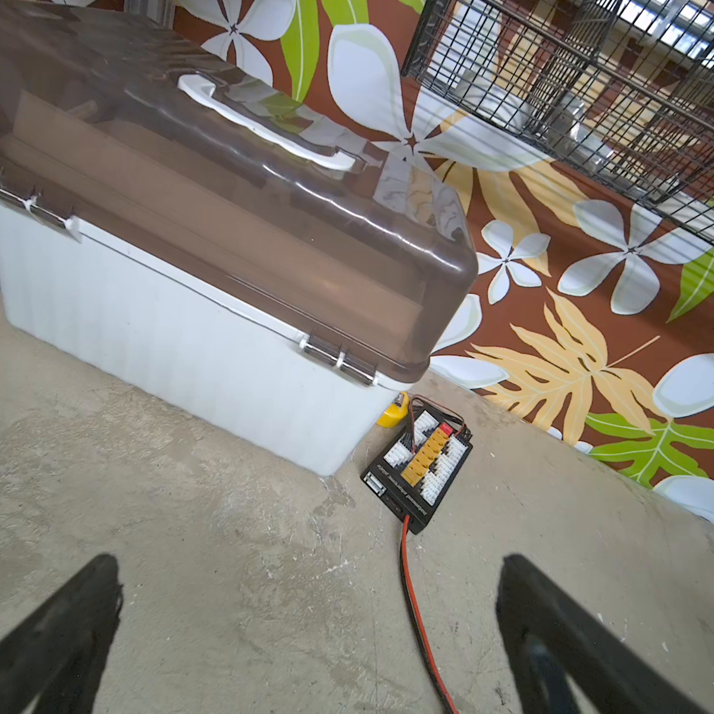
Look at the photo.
The range from the camera to the white box near <174, 345> is 29.9 centimeters.
Measured from the fingertips, the black connector board near <420, 470> is 31.0 centimeters away.
In the left-right direction, the white box near <174, 345> is displaced from the claw by 9.8 centimeters to the left.
